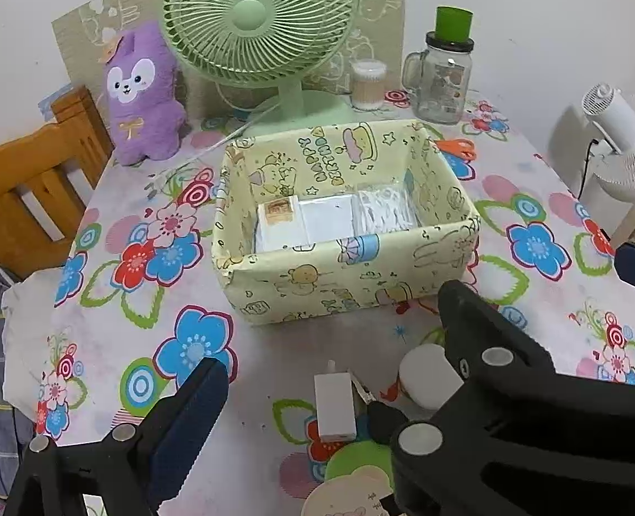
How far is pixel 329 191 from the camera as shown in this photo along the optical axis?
0.367m

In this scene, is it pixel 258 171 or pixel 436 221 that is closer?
pixel 436 221

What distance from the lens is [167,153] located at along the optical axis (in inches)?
19.01

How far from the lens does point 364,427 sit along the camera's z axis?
0.238 metres

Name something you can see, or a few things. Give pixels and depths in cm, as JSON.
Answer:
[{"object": "yellow cartoon-print box", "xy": [354, 284], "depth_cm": 25.7}, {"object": "white charger", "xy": [334, 406], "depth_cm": 21.8}]

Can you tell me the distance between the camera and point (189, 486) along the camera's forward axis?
0.711 feet

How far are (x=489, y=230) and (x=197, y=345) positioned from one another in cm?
32.6

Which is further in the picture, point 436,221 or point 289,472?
point 436,221

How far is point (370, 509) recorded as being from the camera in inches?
7.27

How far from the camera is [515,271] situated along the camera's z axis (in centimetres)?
30.9

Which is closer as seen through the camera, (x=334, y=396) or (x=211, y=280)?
(x=334, y=396)

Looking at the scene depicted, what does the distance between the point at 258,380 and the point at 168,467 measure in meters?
0.205

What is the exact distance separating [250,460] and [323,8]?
405mm

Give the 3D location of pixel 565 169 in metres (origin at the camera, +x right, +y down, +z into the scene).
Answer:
(0.716, -0.270, 0.784)

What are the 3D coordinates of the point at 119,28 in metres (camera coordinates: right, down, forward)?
(-0.334, -0.368, 0.390)

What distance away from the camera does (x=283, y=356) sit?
0.282 metres

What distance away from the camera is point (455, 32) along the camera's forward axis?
36.6 cm

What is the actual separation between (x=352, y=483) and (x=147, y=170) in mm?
499
